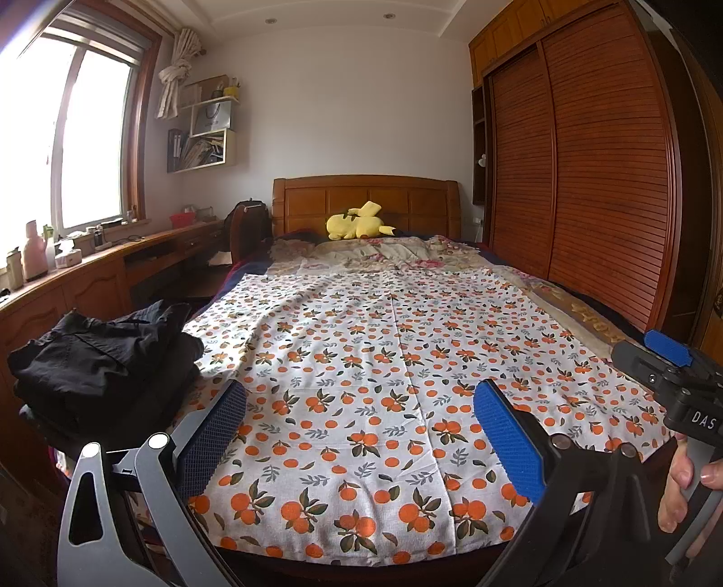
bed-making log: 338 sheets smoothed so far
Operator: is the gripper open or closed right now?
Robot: the gripper is open, with its jaws spread wide apart.
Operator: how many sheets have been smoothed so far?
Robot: 338 sheets
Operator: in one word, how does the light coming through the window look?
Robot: bright
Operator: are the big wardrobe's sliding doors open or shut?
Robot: the wardrobe's sliding doors are shut.
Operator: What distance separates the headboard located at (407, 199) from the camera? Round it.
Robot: 205 cm
